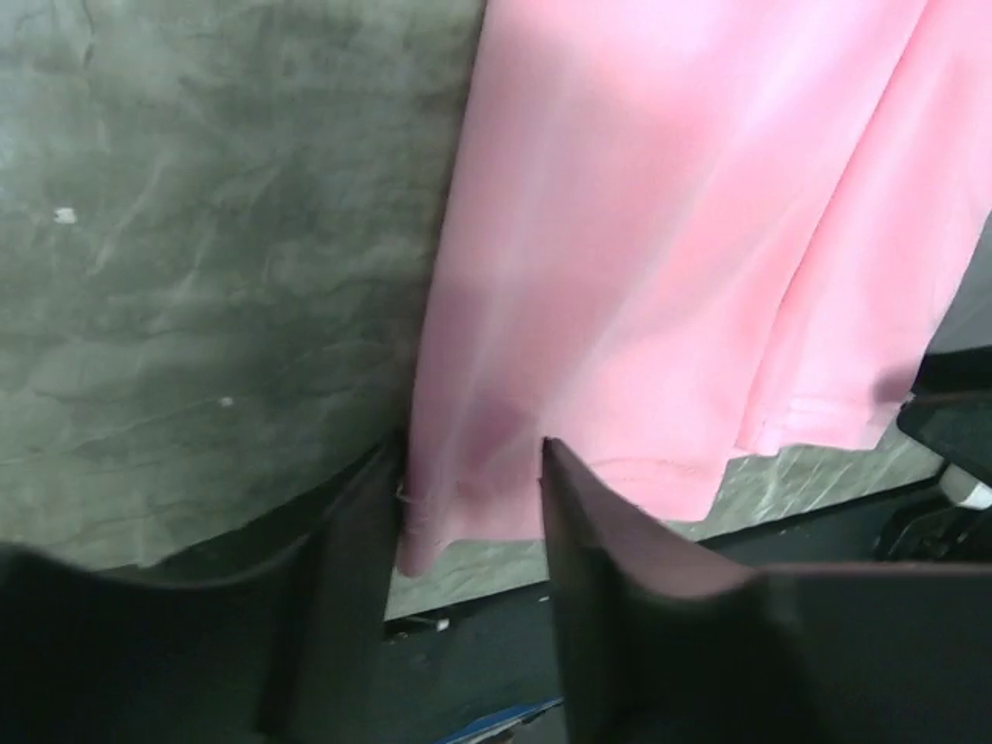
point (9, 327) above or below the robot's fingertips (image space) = above
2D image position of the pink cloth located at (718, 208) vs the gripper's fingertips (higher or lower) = higher
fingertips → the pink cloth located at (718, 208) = 9.0 cm
